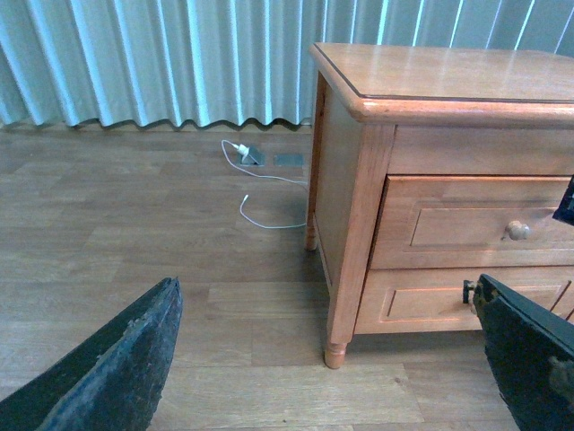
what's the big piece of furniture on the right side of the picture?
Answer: a wooden cabinet with drawers
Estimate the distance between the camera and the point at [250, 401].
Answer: Approximately 61.8 cm
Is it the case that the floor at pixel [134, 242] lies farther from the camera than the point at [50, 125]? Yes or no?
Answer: No
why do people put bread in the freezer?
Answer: freezing bread keeps it from going stale or mouldy for longer.
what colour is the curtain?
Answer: the curtain is light blue.
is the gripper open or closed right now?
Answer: it's open
